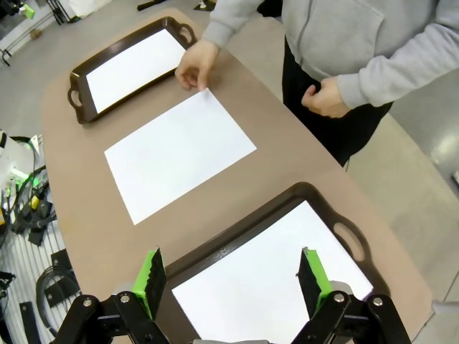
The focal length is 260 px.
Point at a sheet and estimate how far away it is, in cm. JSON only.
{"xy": [195, 140], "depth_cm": 55.3}
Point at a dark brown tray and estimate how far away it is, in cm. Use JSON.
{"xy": [87, 114], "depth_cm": 62.4}
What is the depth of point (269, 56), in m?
1.83
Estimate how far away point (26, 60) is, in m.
2.43
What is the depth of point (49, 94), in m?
0.70
